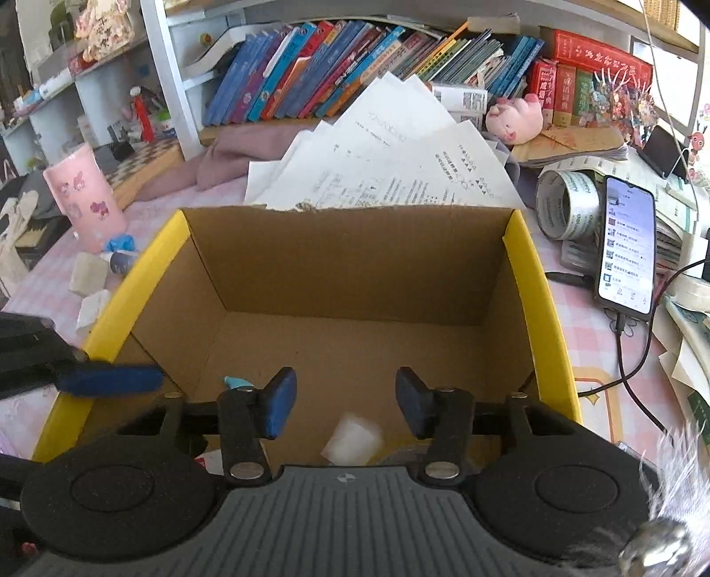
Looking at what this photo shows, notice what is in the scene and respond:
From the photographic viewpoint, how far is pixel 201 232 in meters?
0.234

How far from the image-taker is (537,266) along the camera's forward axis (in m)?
0.150

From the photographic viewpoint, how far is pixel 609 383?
20.9 cm

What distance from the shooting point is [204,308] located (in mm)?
268

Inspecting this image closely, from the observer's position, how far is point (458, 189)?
0.406 m

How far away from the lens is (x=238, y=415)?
0.079 metres

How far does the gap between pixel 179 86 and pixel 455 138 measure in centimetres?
51.2

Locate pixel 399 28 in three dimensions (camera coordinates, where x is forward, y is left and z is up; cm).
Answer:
(40.0, -9.0, 42.9)

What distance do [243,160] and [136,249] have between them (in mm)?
223

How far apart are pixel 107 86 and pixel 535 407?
1.138 m

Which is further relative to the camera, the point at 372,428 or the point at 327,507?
the point at 372,428

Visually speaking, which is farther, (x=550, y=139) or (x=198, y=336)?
(x=550, y=139)

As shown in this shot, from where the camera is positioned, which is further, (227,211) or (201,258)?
(201,258)

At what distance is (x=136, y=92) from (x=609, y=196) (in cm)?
86.7

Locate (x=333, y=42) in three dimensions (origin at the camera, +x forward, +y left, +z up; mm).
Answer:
(451, 16, 437)

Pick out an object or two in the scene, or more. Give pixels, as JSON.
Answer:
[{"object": "white charger plug", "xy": [353, 440]}]

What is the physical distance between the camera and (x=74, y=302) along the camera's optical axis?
1.145 ft

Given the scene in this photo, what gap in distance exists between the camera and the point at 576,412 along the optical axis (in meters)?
0.097
